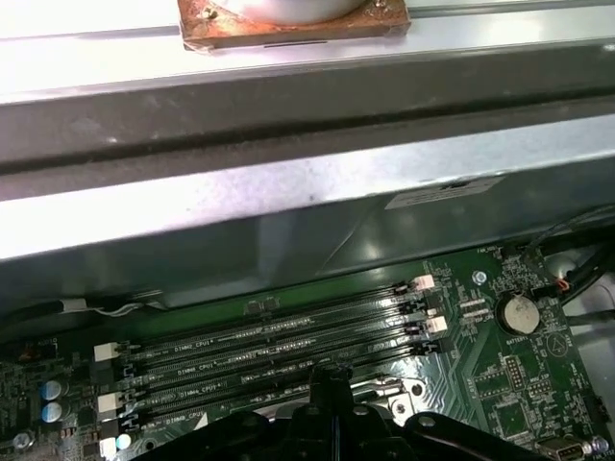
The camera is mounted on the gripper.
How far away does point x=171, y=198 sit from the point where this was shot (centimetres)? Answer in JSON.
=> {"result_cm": 4.5}
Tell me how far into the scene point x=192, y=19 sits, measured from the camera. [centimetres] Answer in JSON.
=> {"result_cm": 24.4}
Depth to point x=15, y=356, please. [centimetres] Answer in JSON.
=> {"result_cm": 17.0}
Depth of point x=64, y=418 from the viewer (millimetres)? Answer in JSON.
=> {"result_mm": 165}
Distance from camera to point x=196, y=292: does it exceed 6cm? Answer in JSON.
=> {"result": true}
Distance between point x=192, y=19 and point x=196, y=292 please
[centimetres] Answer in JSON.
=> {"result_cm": 18.6}
